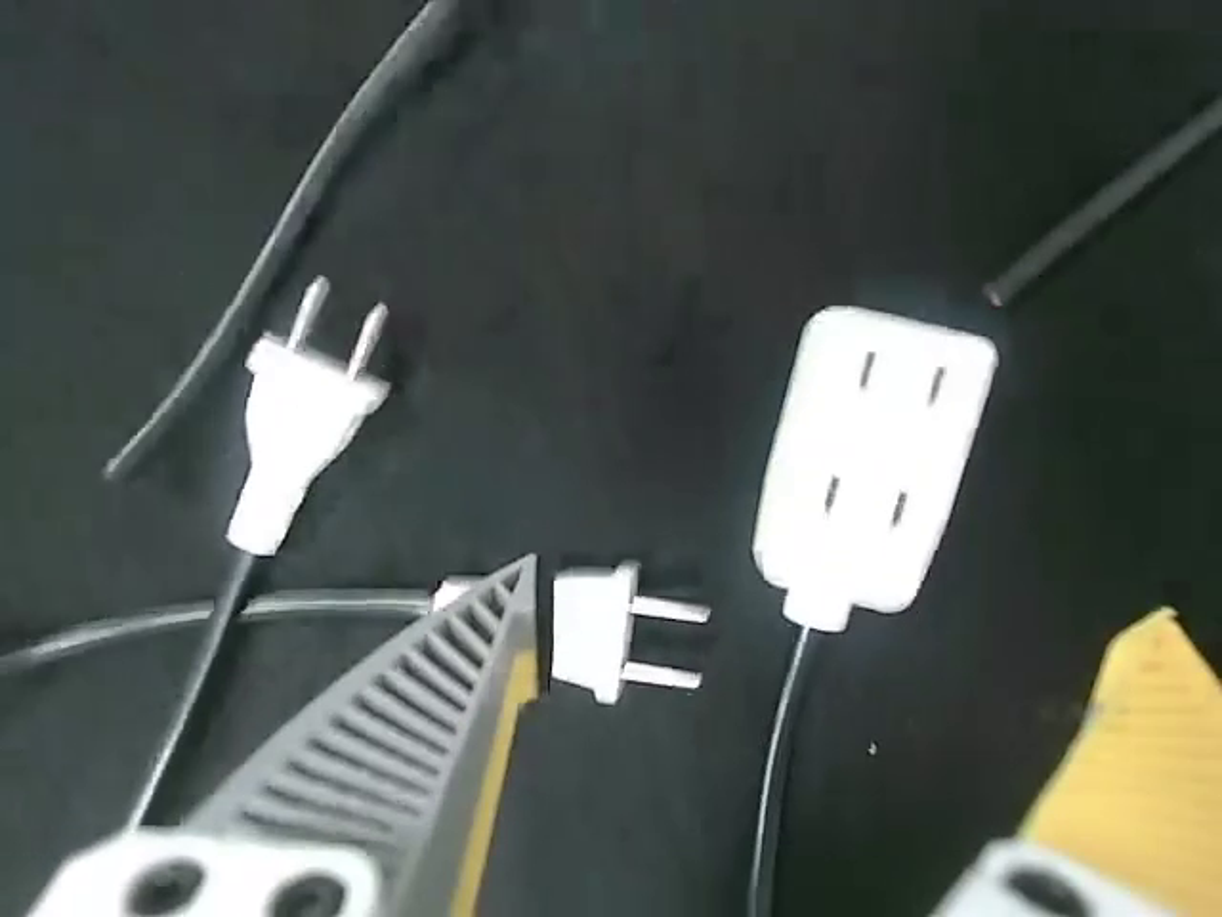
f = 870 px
### To bring the outlet socket to the loose plug, should the robot move it toward the left or the right side of the image?
Left.

### Is the outlet socket narrower than 2 cm or not? (Y/N)
N.

### In the image, to move the loose plug to the outlet socket, is the direction down or up?
Up.

